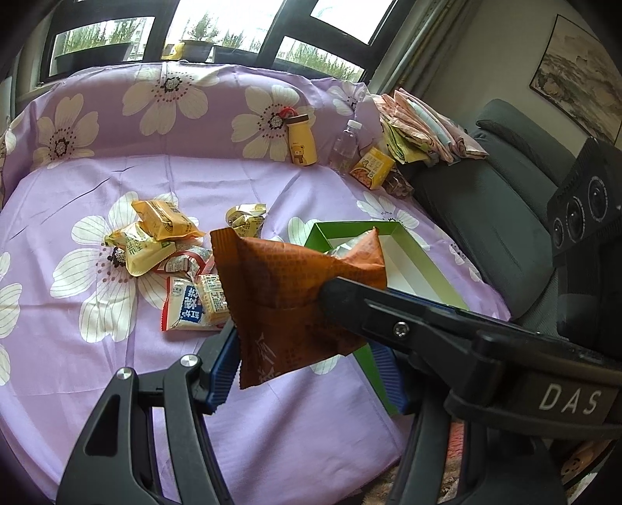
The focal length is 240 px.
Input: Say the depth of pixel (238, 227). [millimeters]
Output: 319 millimeters
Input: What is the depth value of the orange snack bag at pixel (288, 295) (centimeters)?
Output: 9.7 centimeters
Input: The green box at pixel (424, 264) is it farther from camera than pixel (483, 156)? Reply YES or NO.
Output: NO
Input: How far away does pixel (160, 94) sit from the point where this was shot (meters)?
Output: 0.375 meters
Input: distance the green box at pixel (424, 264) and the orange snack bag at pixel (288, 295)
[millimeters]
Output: 373 millimeters
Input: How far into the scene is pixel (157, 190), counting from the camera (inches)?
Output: 13.7 inches
